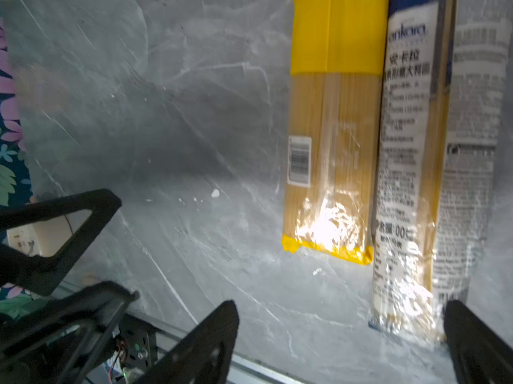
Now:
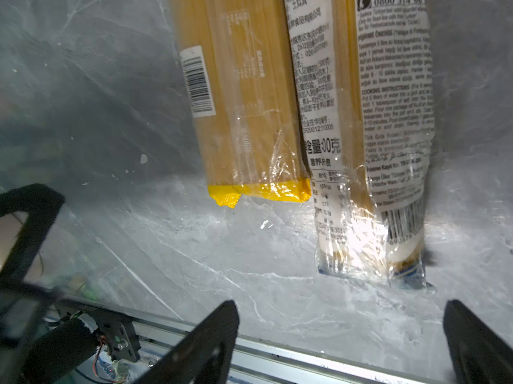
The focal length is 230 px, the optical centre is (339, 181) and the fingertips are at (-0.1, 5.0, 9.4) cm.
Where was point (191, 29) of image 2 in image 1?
[306, 124]
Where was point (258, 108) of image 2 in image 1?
[346, 190]
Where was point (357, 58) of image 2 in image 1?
[439, 182]
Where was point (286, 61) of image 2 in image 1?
[374, 159]
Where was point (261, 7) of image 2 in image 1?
[364, 123]
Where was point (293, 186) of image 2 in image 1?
[359, 251]
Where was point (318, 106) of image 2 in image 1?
[397, 201]
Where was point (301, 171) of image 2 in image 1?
[367, 241]
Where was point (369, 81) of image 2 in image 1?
[447, 201]
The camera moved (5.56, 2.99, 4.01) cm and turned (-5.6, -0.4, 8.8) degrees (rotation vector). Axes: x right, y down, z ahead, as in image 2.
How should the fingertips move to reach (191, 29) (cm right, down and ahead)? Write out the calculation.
Same point in image 1: (306, 124)
Lens distortion: small
With the camera's turn undone = (306, 124) rotated by (5.6, 0.4, -8.8) degrees = (296, 105)
Disparity in x = 296 - 191 = 105 px
Pixels from centre = 296 - 339 = -43 px
Depth = (focal length × move right - pixels from centre × move ahead) / disparity = (230 × 5.56 - (-43) × 4.01) / 105 = (1278.8 - (-172.43)) / 105 = 1451.23 / 105 = 13.8 cm
Right of the camera ≈ -9.0 cm
Down from the camera ≈ -8.6 cm
From the fingertips = (right, down, depth) - fingertips = (-9.0, -8.6, 13.8) - (-0.1, 5.0, 9.4) = (-8.9, -13.6, 4.4) cm
Between the fingers? no
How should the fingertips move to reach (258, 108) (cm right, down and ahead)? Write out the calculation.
Same point in image 1: (346, 190)
Lens distortion: small
With the camera's turn undone = (346, 190) rotated by (5.6, 0.4, -8.8) degrees = (347, 166)
Disparity in x = 347 - 258 = 89 px
Pixels from centre = 347 - 339 = 8 px
Depth = (focal length × move right - pixels from centre × move ahead) / disparity = (230 × 5.56 - 8 × 4.01) / 89 = (1278.8 - 32.08) / 89 = 1246.72 / 89 = 14.0 cm
Right of the camera ≈ -5.0 cm
Down from the camera ≈ -4.2 cm
From the fingertips = (right, down, depth) - fingertips = (-5.0, -4.2, 14.0) - (-0.1, 5.0, 9.4) = (-4.9, -9.2, 4.6) cm
Between the fingers? no
